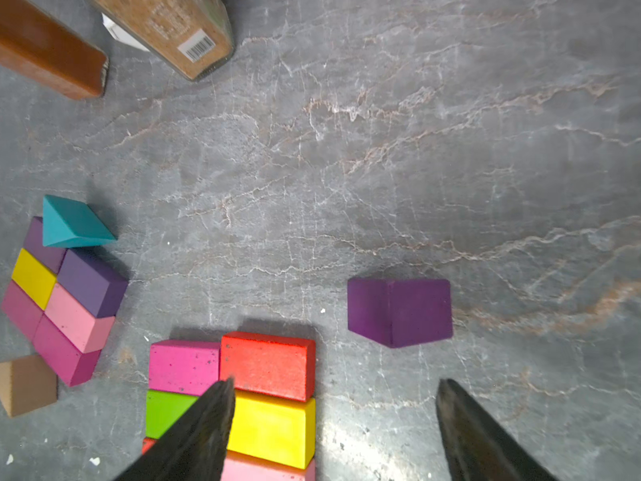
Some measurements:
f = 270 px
> State the lateral offset of the yellow brick near (275, 423) with respect to the gripper tips. Reply in plain English.
For the yellow brick near (275, 423): 0.036 m left.
> Say the move that gets the fingers lined up with the purple brick near (400, 313). Reply in plain English.
0.030 m right and 0.001 m up to line up with the purple brick near (400, 313).
> Robot, how far up or down in your own frame do you need to shift to line up with the yellow brick near (275, 423)? Reply in plain English.
About 0.072 m down.
